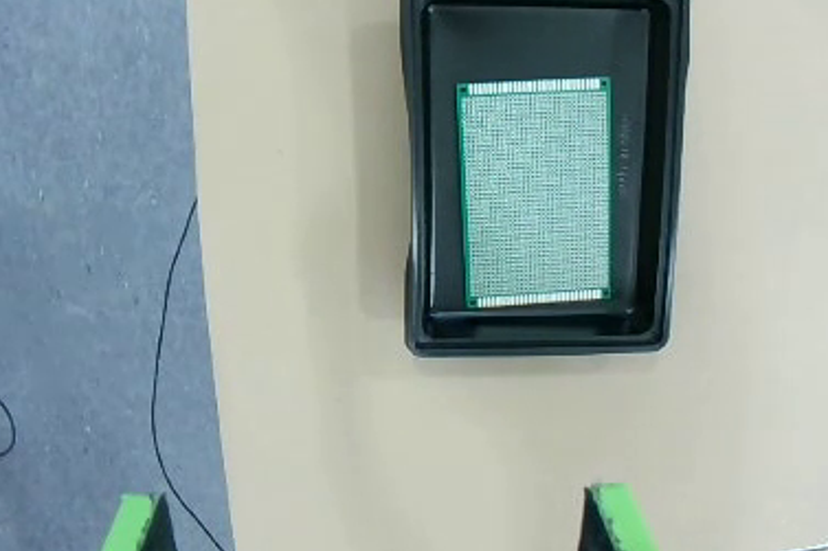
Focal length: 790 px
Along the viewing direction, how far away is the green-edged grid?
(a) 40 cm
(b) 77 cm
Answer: a
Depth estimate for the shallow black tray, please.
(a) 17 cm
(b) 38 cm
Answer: b
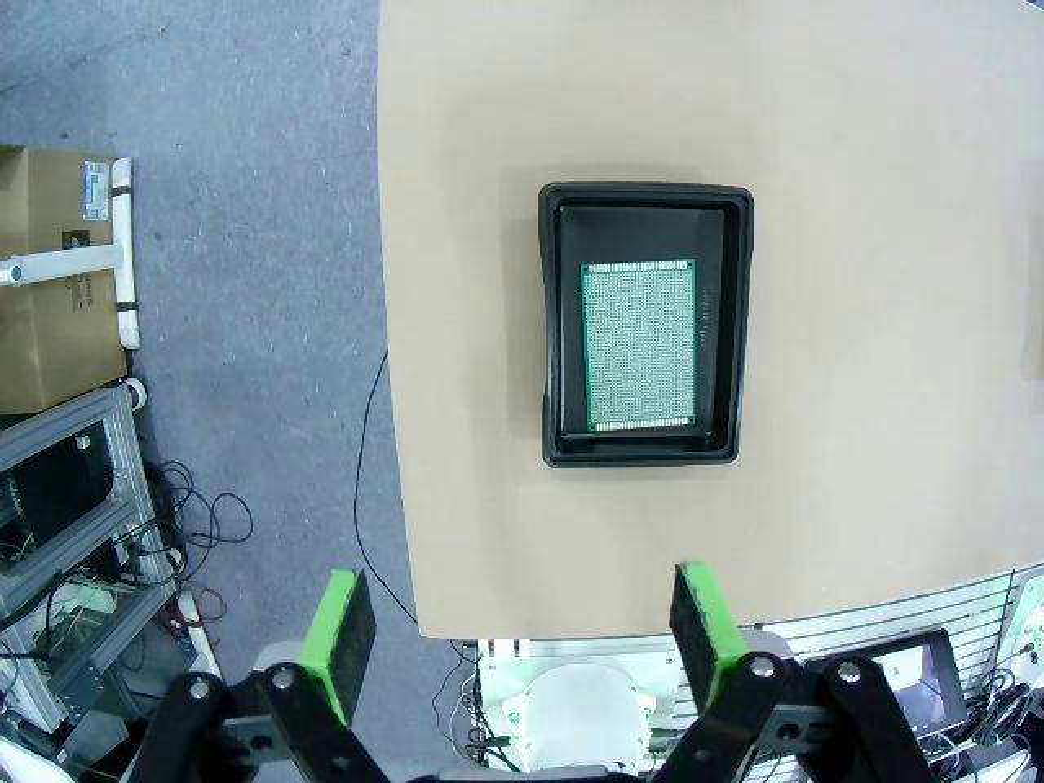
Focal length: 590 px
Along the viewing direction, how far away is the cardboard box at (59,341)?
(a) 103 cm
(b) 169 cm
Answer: a
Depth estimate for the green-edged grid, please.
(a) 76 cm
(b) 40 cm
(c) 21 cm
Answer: b
